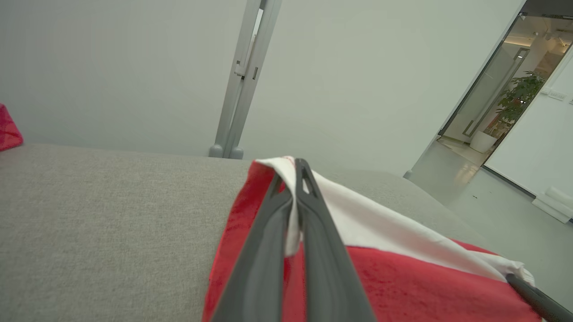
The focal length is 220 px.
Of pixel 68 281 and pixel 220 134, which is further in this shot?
pixel 220 134

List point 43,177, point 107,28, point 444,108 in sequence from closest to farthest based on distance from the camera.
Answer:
point 43,177 → point 107,28 → point 444,108

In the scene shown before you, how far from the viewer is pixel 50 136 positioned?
50.5 cm

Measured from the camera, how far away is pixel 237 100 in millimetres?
639

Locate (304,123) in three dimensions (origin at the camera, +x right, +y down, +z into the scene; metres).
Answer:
(0.064, -0.105, 0.760)

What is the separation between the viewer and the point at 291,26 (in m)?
0.580

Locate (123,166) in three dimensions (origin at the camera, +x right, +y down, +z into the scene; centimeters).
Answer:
(-22.4, 1.8, 29.6)

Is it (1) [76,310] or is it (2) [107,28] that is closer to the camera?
(1) [76,310]

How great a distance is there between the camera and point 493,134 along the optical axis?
3.544m

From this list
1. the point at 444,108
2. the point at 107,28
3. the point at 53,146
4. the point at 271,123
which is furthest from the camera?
the point at 444,108

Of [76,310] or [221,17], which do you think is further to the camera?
[221,17]

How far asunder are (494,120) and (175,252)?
495.3cm

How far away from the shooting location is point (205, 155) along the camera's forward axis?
0.685 meters

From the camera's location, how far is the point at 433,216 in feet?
1.643

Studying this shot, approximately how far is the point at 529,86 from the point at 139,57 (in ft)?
16.270

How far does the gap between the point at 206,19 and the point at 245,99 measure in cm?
21.9

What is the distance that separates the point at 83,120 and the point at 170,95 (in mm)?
214

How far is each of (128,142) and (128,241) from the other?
484mm

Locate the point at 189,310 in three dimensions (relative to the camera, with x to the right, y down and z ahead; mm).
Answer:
(-79, 128, 173)

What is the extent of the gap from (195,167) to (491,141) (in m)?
4.754

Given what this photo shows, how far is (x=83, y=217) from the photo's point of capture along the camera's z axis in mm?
208

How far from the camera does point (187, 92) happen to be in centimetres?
57.4

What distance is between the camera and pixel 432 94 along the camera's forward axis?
2.994 feet
